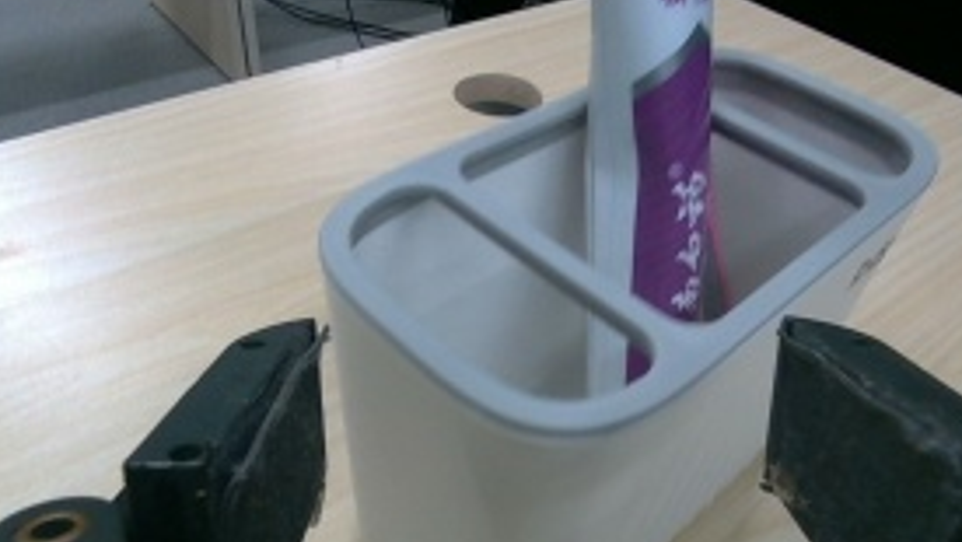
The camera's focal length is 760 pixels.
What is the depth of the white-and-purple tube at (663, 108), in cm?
17.9
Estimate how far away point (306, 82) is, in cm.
41.8
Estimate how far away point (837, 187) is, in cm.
18.0
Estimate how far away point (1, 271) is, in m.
0.291
